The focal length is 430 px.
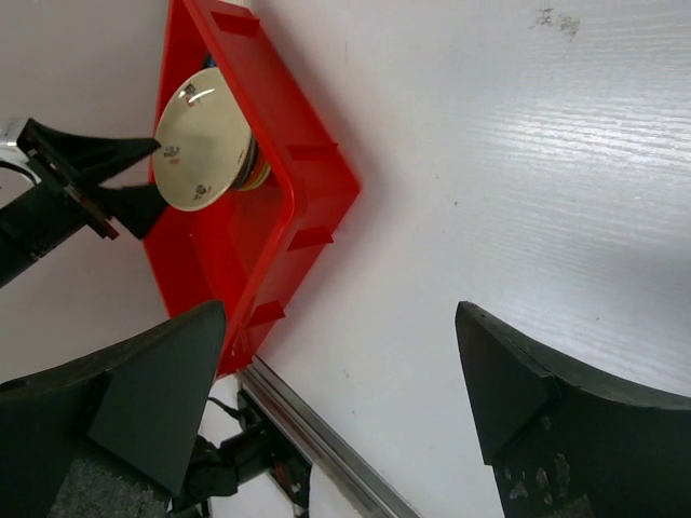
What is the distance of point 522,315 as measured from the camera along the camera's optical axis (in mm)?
259

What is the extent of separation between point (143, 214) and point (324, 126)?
22.7 centimetres

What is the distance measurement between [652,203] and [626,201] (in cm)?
1.1

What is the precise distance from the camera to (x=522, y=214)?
9.74 inches

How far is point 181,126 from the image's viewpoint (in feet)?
1.51

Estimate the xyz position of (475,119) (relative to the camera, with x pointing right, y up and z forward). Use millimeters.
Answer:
(74, 84, 261)

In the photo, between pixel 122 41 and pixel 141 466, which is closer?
pixel 141 466

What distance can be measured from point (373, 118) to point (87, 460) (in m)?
0.30

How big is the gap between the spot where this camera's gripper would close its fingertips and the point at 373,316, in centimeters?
23.1

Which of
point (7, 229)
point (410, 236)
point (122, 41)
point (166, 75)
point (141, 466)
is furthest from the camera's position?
point (122, 41)

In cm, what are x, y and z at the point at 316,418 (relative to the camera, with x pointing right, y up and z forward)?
(-4.5, -18.9, 49.2)

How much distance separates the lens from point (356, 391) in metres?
0.42

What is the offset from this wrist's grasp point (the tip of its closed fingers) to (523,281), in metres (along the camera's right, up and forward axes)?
(0.107, 0.004, 0.105)

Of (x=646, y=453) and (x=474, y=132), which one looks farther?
(x=474, y=132)

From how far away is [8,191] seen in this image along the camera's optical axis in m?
0.58

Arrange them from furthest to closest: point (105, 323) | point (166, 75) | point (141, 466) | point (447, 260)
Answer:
point (105, 323)
point (166, 75)
point (447, 260)
point (141, 466)

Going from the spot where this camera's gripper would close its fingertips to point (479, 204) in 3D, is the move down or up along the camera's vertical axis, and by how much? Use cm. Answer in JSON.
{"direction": "up", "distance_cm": 5.2}

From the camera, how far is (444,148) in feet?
0.93

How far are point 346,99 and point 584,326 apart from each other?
24.9 centimetres

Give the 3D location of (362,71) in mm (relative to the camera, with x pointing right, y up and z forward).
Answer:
(6, 145, 333)

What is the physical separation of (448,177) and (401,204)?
0.05 metres

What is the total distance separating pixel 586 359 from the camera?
0.23 m

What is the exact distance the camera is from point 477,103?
25.8 centimetres

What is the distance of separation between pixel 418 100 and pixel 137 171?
0.54 metres

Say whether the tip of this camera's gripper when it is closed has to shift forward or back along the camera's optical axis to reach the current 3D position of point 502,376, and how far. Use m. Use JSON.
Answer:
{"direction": "back", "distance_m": 0.048}

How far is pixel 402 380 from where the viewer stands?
35.9 cm

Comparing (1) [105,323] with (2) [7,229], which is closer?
(2) [7,229]
